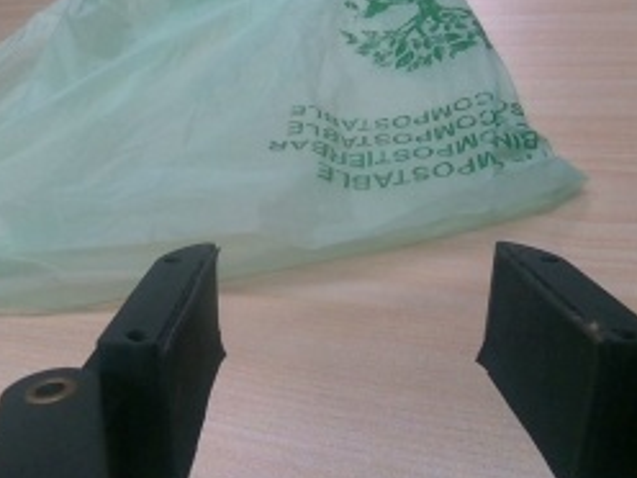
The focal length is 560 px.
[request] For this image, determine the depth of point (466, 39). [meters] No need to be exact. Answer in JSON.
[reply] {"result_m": 0.26}
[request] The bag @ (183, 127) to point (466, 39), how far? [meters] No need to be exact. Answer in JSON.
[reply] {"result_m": 0.14}
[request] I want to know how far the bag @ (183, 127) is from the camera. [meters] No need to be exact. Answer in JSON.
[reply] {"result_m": 0.27}
